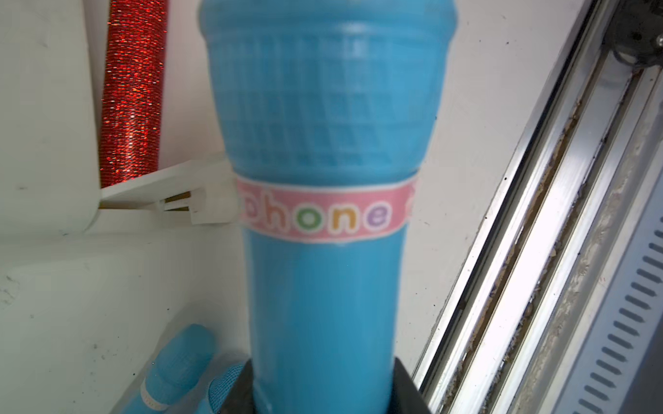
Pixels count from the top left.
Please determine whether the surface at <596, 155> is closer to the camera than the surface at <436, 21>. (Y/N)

N.

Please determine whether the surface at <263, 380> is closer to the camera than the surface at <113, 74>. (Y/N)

Y.

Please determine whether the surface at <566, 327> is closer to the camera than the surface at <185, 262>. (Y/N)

Y.

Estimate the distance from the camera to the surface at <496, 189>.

11.8 inches.

